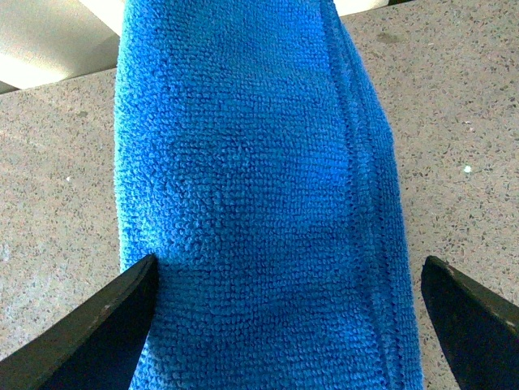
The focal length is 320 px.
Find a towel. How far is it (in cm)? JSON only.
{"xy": [256, 179], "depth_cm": 10.0}
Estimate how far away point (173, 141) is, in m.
0.098
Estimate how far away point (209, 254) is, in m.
0.093
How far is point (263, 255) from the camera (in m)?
0.097
